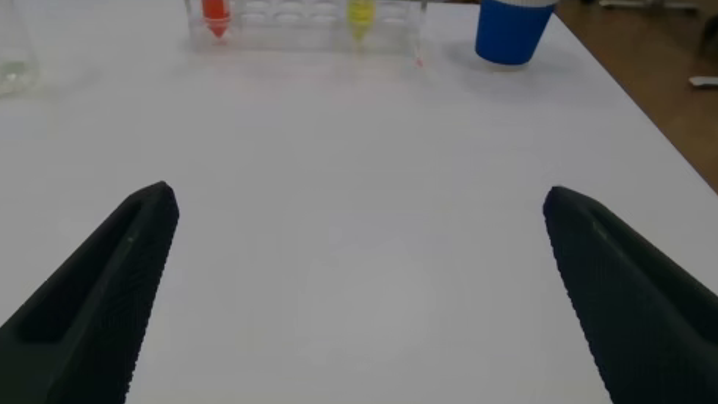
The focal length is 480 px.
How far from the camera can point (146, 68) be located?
46.4 cm

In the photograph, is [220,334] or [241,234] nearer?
[220,334]

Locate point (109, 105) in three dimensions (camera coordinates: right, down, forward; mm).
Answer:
(-221, -86, 410)

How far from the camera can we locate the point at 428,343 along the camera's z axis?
10.19 inches

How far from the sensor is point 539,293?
0.957 feet

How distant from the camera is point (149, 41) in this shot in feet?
1.657

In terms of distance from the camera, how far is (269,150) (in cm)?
37.7

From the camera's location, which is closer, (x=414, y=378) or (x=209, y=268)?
(x=414, y=378)

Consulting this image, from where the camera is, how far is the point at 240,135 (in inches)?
15.28

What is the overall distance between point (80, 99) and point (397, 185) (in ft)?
0.966

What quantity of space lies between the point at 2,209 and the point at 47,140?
8.1 centimetres

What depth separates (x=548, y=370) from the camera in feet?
0.830

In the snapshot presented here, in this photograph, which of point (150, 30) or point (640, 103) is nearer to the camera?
point (150, 30)

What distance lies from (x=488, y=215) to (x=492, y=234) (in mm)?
18

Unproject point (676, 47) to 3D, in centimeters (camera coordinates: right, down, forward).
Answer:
(155.0, -75.3, 246.4)

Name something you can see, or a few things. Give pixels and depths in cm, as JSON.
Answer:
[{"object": "yellow tube", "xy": [360, 2], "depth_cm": 47.8}]

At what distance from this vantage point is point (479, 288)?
0.290m

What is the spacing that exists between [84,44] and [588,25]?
8.857 ft
